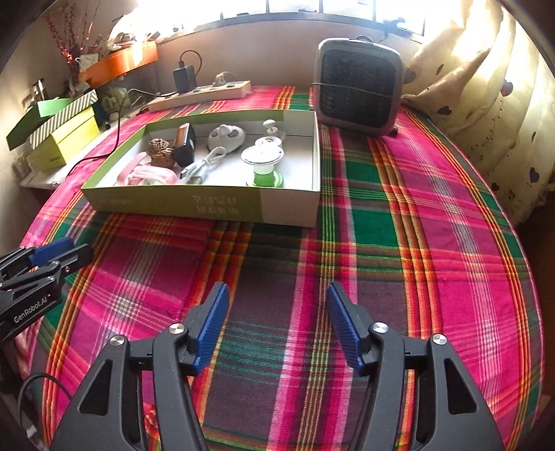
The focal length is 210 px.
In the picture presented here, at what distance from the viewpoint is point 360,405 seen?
0.262 feet

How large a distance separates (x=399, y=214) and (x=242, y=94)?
0.386 m

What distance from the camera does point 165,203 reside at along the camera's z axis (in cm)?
15.3

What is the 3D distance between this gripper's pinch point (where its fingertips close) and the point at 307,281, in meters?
0.020

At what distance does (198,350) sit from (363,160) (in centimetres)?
23.0

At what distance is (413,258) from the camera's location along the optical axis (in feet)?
0.442

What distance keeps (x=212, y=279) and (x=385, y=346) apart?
0.355ft

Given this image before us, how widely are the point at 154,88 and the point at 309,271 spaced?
0.752 meters

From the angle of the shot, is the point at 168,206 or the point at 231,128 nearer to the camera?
the point at 168,206

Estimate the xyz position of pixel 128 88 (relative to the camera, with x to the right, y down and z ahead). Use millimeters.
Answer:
(-436, -427, 407)

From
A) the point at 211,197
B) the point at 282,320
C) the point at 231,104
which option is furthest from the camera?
the point at 231,104

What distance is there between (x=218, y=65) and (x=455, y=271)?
69.2 cm

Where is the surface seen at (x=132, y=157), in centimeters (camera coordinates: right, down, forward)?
(-19.4, -10.2, 22.7)

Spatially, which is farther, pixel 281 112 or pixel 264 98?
pixel 264 98

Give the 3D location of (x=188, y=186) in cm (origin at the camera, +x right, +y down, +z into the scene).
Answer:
(-6.0, -3.2, 13.6)

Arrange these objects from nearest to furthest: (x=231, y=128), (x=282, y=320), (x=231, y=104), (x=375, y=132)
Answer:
(x=282, y=320) < (x=231, y=128) < (x=375, y=132) < (x=231, y=104)

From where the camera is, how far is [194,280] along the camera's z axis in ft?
0.432

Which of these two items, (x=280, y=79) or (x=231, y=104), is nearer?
(x=231, y=104)

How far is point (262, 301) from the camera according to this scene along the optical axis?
0.402 feet

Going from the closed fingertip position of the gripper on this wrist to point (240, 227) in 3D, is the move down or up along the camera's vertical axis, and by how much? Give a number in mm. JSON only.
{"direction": "up", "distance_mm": 41}

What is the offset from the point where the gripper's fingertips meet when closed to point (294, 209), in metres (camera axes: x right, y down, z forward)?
(0.011, -0.052, 0.013)

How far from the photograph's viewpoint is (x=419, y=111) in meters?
0.371

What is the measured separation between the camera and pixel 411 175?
0.654 feet

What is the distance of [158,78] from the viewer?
487 mm

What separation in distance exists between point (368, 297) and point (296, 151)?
166 mm

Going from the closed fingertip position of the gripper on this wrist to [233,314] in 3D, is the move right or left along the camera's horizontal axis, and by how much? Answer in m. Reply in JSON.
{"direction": "left", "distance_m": 0.026}

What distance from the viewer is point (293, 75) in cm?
46.0
